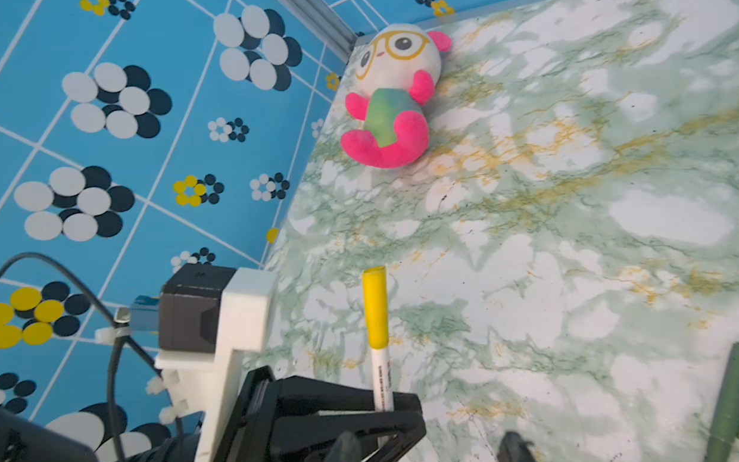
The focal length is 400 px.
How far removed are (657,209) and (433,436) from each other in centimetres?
27.2

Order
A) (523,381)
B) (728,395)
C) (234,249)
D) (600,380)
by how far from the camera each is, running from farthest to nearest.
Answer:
1. (234,249)
2. (523,381)
3. (600,380)
4. (728,395)

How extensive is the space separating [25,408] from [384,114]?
1.948ft

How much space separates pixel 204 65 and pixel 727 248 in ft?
2.292

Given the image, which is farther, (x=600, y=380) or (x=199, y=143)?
(x=199, y=143)

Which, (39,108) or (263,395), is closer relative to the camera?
(263,395)

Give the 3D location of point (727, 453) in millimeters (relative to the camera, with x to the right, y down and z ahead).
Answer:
(219, 128, 216)

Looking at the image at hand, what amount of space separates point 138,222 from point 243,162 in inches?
6.99

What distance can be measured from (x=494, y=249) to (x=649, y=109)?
0.182 m

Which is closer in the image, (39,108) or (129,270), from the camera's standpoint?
(39,108)

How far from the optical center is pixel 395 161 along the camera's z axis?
50.0cm

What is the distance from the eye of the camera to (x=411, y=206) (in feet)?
1.615

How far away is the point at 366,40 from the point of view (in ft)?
2.455

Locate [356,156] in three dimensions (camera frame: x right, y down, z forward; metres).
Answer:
(-0.011, -0.086, 0.493)

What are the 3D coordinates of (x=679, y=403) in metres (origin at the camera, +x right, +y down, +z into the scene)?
(0.212, 0.111, 0.246)

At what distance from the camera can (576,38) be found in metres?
0.401

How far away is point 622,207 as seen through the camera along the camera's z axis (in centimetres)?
31.3

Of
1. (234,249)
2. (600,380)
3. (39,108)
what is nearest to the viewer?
(600,380)

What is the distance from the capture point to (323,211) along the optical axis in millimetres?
623

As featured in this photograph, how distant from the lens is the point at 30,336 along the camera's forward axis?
58.7 centimetres

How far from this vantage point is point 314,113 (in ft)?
2.597

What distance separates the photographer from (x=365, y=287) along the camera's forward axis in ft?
0.683

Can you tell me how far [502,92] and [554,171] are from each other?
13.1 cm
